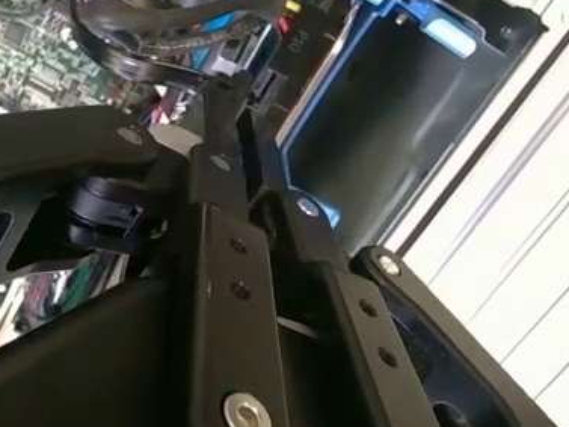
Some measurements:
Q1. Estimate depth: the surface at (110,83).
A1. 322 mm, roughly.

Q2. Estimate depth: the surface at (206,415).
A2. 66 mm, roughly.

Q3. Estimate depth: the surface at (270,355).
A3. 80 mm, roughly.

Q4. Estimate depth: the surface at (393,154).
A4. 243 mm, roughly.

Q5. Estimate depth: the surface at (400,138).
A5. 244 mm, roughly.

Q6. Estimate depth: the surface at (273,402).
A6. 73 mm, roughly.

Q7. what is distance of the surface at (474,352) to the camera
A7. The depth is 109 mm.

